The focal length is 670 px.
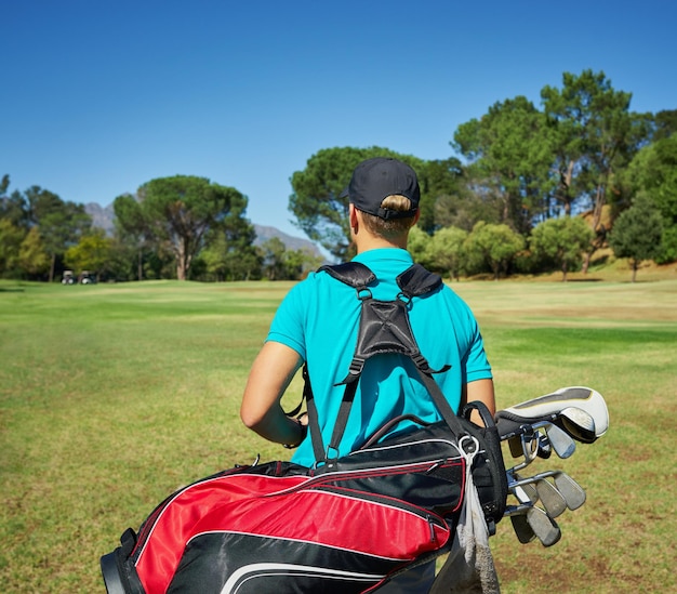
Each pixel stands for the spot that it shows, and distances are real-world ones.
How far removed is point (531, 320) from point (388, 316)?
76.2 feet

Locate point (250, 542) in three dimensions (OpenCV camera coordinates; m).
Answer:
(-0.22, 0.62, 1.69)

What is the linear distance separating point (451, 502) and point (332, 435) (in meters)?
0.41

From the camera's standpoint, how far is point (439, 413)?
82.8 inches

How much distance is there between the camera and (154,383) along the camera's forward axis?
1123 cm

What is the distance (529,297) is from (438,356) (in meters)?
39.7

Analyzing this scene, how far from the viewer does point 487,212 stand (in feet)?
260

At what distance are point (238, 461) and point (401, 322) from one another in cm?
529

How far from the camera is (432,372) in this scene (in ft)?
6.93

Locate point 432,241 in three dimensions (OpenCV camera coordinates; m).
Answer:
(10.51, -6.20, 74.81)

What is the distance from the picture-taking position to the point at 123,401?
9688 millimetres

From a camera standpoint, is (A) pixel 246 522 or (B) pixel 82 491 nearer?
(A) pixel 246 522

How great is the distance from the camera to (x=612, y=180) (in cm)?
7506

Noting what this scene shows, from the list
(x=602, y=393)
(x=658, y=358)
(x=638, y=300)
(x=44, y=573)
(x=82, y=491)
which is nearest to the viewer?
(x=44, y=573)

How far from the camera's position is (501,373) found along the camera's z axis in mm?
12062

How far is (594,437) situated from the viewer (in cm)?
205

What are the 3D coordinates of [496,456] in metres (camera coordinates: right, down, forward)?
(0.46, 0.46, 1.91)

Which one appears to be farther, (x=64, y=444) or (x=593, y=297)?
(x=593, y=297)

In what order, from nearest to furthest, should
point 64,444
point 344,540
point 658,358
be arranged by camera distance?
point 344,540 < point 64,444 < point 658,358

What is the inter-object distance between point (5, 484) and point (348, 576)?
5.37 m

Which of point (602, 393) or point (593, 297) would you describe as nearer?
point (602, 393)

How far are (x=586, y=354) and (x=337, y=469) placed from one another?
46.2 ft

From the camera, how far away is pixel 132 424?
8344 mm
